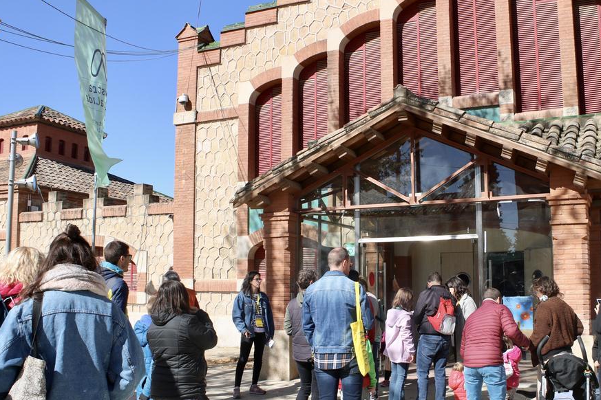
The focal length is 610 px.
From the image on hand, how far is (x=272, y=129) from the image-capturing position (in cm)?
1674

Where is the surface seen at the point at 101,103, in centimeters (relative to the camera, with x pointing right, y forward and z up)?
(-415, 1303, 202)

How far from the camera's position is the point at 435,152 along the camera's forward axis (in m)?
11.0

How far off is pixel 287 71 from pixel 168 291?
11.9m

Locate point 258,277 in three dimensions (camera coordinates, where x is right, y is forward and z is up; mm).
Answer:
(-666, 9671, -1237)

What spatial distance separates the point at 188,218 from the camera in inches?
675

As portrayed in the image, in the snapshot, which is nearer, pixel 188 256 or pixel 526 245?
pixel 526 245

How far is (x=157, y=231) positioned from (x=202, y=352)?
44.2ft

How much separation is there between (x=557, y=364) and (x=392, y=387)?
10.4 feet

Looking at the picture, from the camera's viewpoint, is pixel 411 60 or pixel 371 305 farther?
pixel 411 60

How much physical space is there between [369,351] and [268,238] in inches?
231

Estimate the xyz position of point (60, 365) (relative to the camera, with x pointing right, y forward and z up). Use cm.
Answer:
(-134, 343, -93)

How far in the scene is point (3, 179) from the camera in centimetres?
2392

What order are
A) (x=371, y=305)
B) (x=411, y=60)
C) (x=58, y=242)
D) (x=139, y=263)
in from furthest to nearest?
(x=139, y=263) > (x=411, y=60) > (x=371, y=305) > (x=58, y=242)

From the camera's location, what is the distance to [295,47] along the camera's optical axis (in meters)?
16.3

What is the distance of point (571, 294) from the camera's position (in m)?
9.56

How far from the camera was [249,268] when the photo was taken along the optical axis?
1622cm

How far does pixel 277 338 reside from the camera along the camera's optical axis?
10943mm

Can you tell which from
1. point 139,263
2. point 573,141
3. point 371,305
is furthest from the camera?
point 139,263

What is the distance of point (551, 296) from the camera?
6.46m

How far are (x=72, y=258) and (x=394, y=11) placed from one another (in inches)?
509

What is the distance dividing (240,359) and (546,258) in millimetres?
5574
